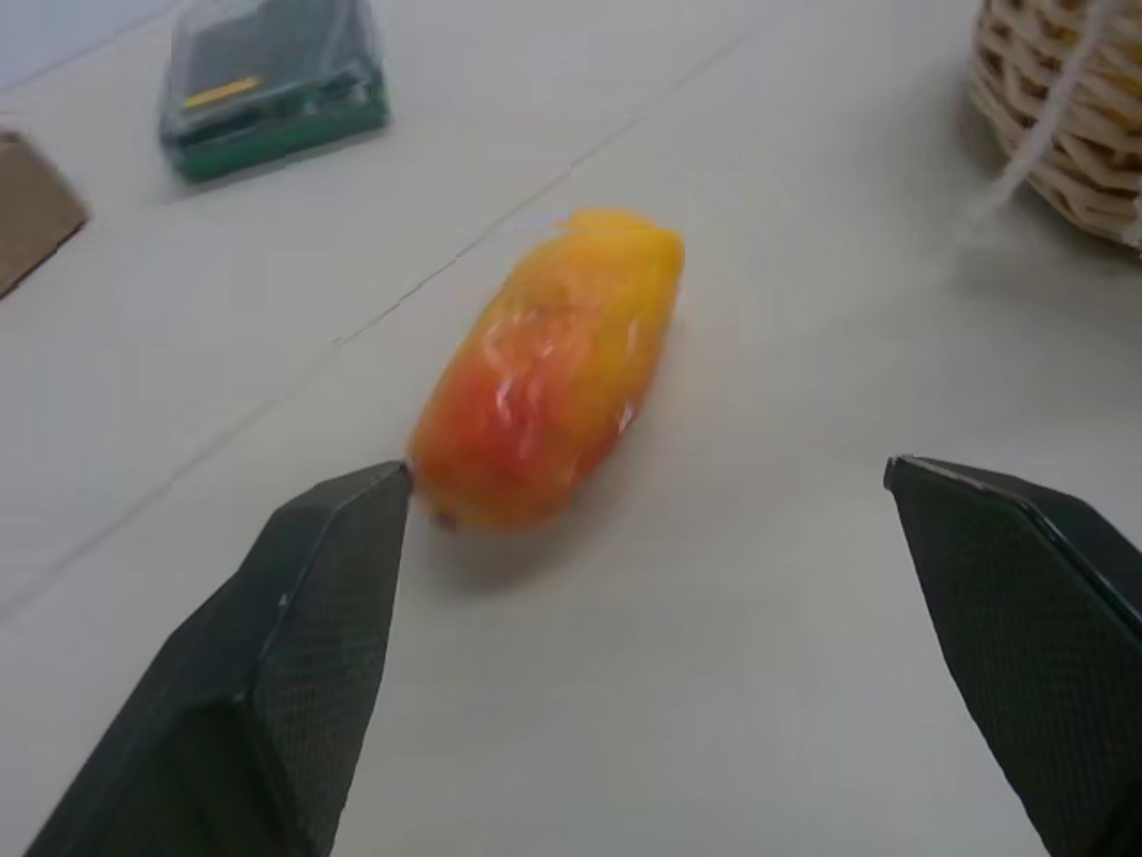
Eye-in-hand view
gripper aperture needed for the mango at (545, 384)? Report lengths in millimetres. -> 53
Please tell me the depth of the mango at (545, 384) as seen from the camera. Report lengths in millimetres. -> 182
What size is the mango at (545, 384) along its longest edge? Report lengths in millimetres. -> 111
